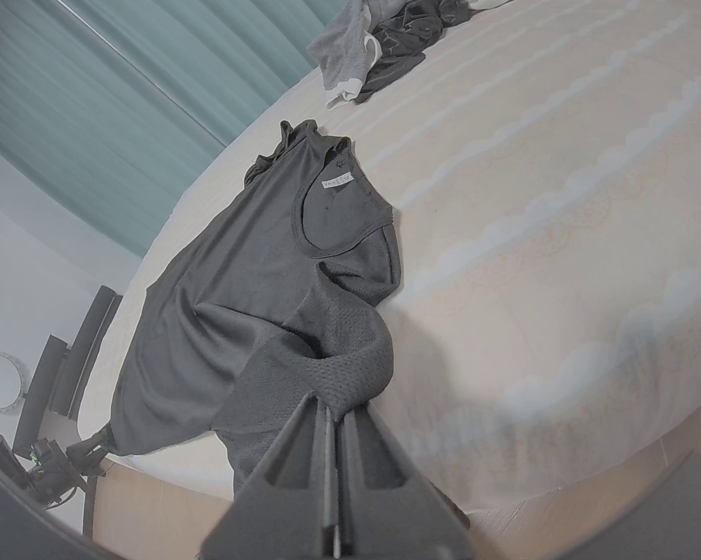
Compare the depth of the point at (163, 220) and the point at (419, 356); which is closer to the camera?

point at (419, 356)

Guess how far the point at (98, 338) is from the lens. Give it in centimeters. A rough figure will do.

157

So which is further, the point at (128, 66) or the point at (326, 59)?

point at (128, 66)

